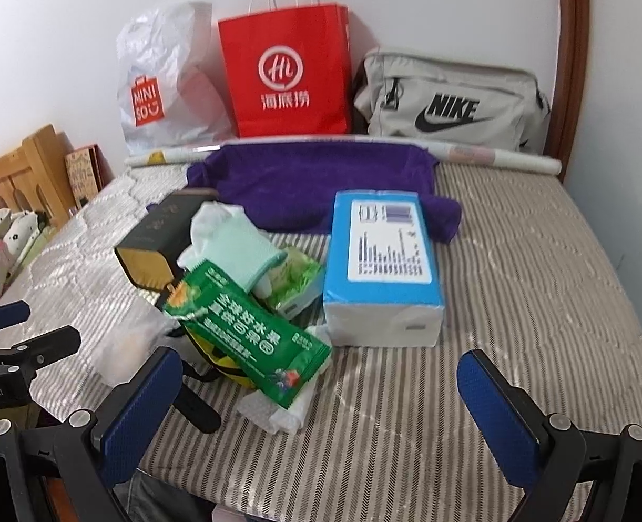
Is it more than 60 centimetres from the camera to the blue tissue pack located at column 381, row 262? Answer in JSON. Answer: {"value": false}
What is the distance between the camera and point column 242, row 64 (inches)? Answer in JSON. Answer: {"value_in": 20.6}
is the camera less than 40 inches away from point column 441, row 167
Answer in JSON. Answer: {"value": true}
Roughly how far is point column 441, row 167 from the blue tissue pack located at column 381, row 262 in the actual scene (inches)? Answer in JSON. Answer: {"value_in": 13.3}
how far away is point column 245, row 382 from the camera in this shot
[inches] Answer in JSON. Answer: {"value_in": 9.3}
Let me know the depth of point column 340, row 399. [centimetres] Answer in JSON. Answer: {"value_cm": 23.1}
